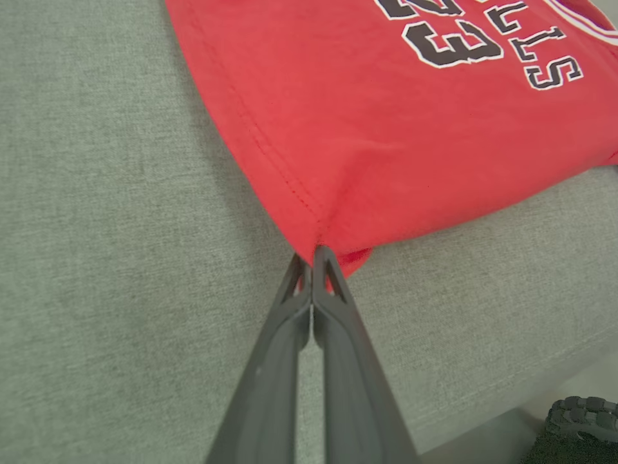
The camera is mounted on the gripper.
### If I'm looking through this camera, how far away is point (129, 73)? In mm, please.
~140 mm

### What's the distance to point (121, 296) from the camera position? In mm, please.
~112 mm

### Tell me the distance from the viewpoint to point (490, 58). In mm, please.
~204 mm

